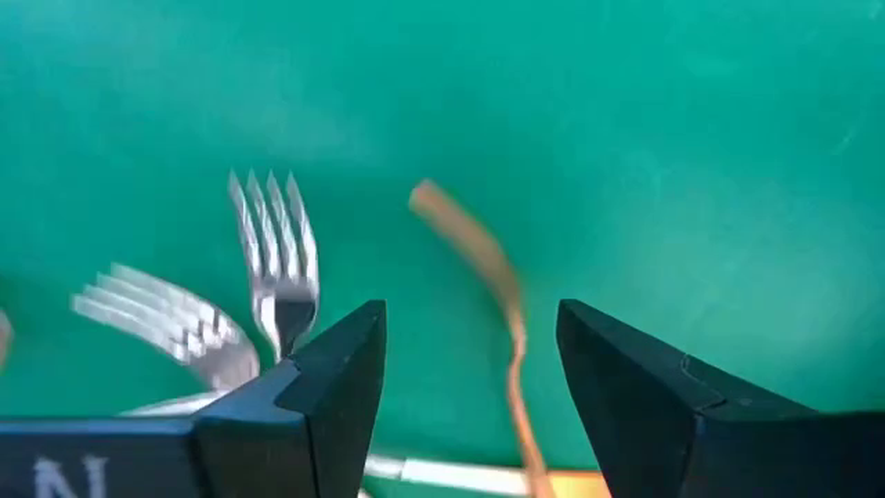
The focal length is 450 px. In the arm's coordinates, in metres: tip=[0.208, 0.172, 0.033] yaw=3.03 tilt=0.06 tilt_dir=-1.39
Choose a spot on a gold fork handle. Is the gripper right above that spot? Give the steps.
Gold fork handle: at (476, 263)
Spot straight below the gripper: (475, 276)
Error right in the picture ~ 0.001 m
Error up in the picture ~ 0.004 m
Picture right, in the arm's axes = (cos(yaw), sin(yaw)) = (cos(3.03), sin(3.03)) = (-0.994, 0.111)
Picture up, in the arm's axes = (-sin(yaw), cos(yaw)) = (-0.111, -0.994)
Move = error right * picture right + error up * picture up = 0.001 * (-0.994, 0.111) + 0.004 * (-0.111, -0.994) = (-0.001, -0.004) m
Target = tip + move = (0.208, 0.172) + (-0.001, -0.004) = (0.207, 0.168) m
Distance to move = sqrt((-0.001)**2 + (-0.004)**2) = 0.004 m
Lined up (within 0.02 m)? 0.004 < 0.02, so yes
